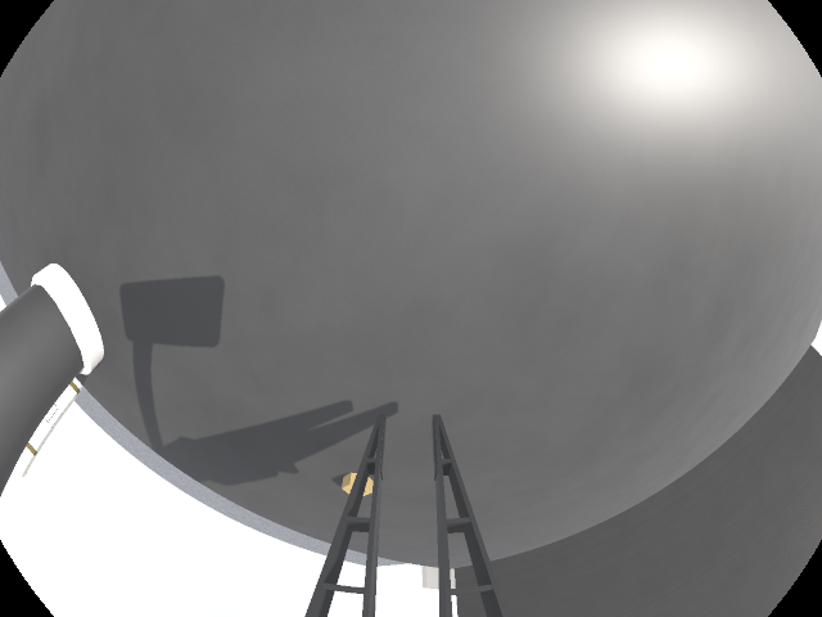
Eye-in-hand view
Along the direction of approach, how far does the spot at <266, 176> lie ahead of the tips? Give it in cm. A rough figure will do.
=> ~2 cm
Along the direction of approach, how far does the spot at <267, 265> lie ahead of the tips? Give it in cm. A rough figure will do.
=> ~2 cm
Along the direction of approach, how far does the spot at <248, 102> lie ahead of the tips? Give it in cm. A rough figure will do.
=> ~2 cm
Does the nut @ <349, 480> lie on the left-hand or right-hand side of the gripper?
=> Left
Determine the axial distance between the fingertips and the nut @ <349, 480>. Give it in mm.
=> ~8 mm
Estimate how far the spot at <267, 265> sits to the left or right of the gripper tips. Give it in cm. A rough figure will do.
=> 6 cm left
